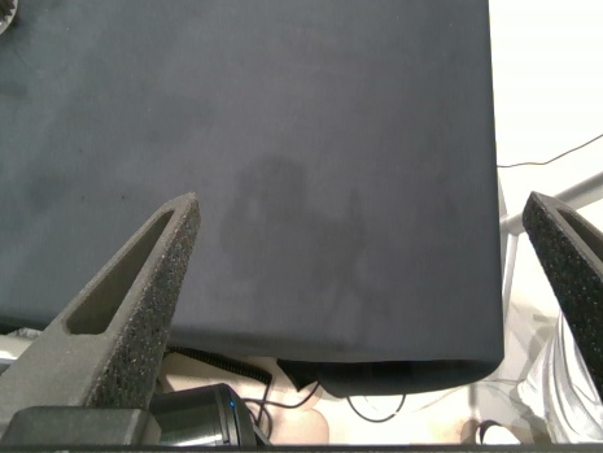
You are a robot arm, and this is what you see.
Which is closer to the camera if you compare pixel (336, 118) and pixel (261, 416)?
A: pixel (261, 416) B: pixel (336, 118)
B
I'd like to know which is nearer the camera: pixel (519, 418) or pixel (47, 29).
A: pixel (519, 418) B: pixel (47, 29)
B
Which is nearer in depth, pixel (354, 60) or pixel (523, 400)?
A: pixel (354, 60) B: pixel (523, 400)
A
